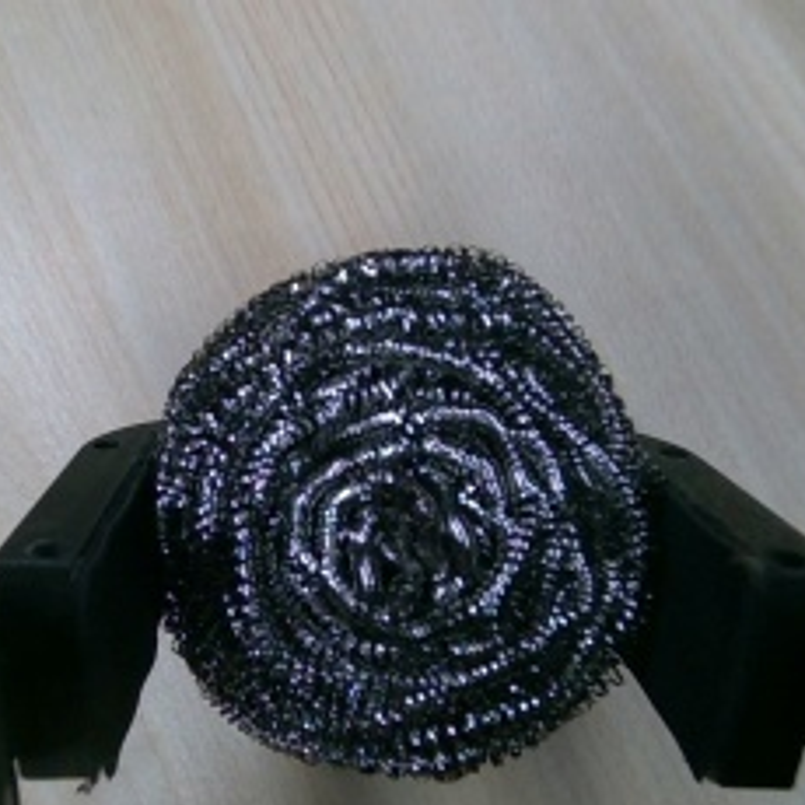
How much jaw opening does the round steel-wool scourer require?
The estimated width of the round steel-wool scourer is 47 millimeters.
